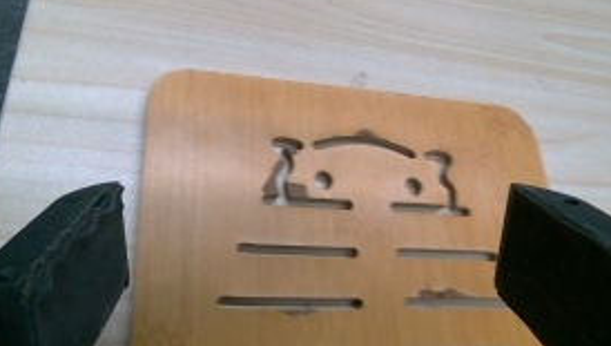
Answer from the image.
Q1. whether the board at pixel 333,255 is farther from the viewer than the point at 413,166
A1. nope

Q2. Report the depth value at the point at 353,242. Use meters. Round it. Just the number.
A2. 0.15

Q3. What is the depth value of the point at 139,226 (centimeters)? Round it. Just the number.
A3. 13

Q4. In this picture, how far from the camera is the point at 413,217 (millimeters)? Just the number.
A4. 159

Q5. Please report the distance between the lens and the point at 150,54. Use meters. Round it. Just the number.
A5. 0.16

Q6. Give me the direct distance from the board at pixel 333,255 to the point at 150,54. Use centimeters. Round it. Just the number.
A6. 9

